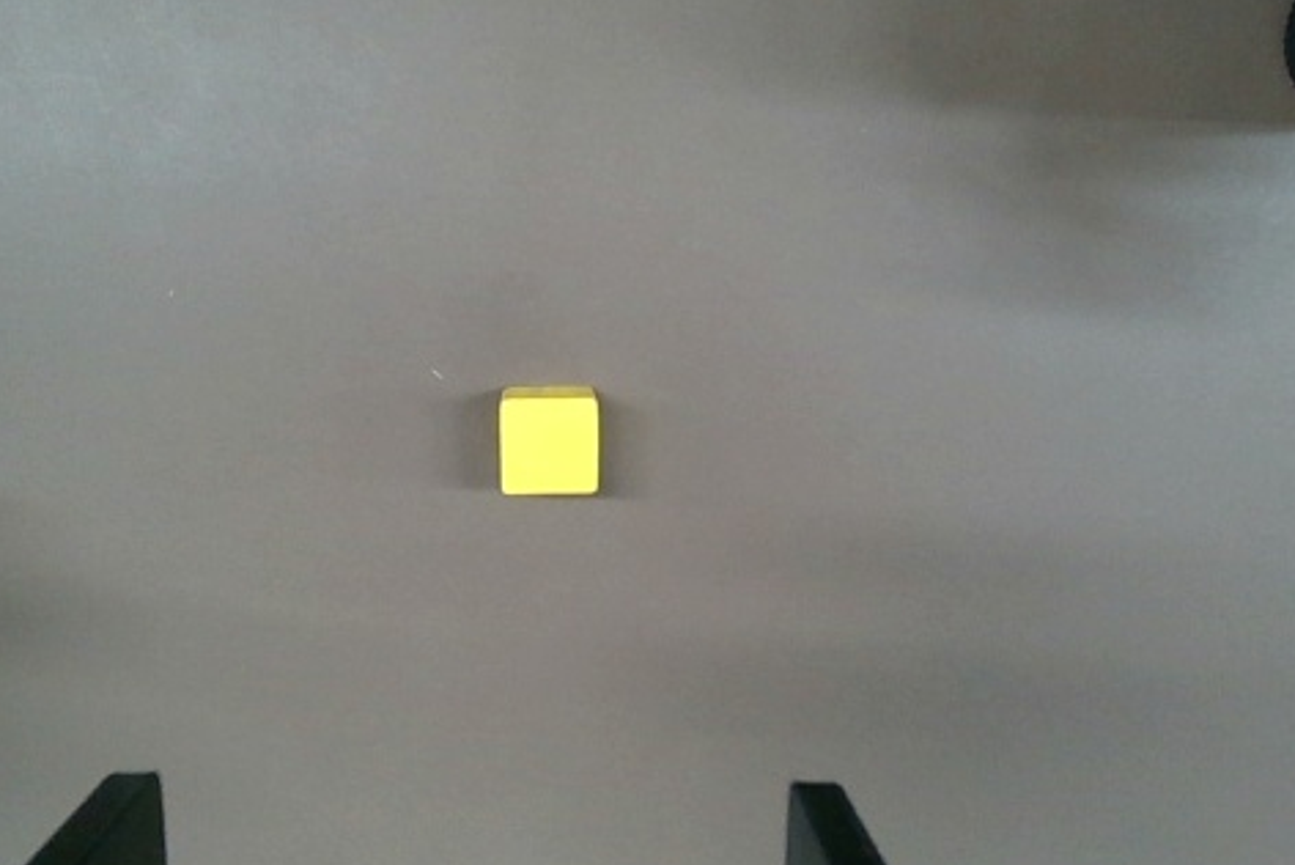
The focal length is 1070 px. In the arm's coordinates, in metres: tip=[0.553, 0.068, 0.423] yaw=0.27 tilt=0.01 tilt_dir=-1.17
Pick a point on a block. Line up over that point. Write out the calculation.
Block: at (550, 443)
Going straight down, the gripper lands at: (525, 445)
Gap right in the image ≈ 0.013 m
Gap up in the image ≈ 0.001 m
Image right, in the arm's axes = (cos(yaw), sin(yaw)) = (cos(0.27), sin(0.27)) = (0.964, 0.267)
Image up, in the arm's axes = (-sin(yaw), cos(yaw)) = (-0.267, 0.964)
Move = gap right × image right + gap up × image up = 0.013 × (0.964, 0.267) + 0.001 × (-0.267, 0.964) = (0.012, 0.004) m
Goal = tip + move = (0.553, 0.068) + (0.012, 0.004) = (0.565, 0.072) m
Length of the move = √(0.012² + 0.004²) = 0.013 m
Lined up before moving (within 0.02 m)? 0.013 < 0.02, so yes
